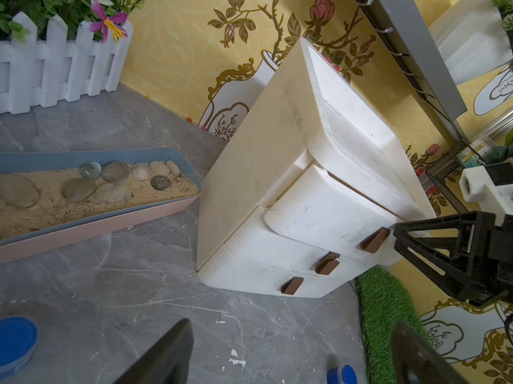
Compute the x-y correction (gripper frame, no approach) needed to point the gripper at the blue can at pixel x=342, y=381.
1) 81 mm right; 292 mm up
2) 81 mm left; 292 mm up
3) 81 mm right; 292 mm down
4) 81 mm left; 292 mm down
3
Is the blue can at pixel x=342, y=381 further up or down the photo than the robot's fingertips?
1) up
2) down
2
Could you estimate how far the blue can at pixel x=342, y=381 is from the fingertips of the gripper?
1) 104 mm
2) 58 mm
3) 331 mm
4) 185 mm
3
